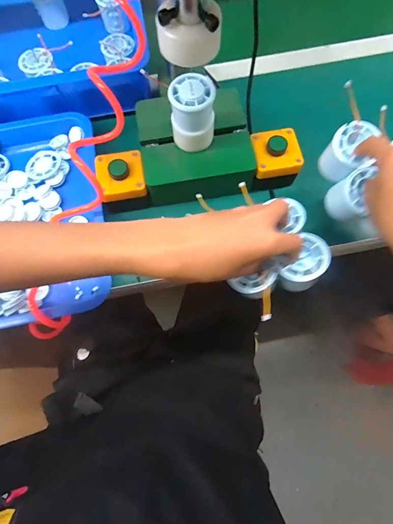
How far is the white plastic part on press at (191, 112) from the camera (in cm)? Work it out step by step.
Opposite edges: (191, 72), (191, 152)
Physical span: about 10.8 cm
Span in pixels = 152 - 72 = 80 px
Focal length: about 300 px
Depth = focal length * physical span / span in pixels = 300 * 10.8 / 80 = 40.5 cm
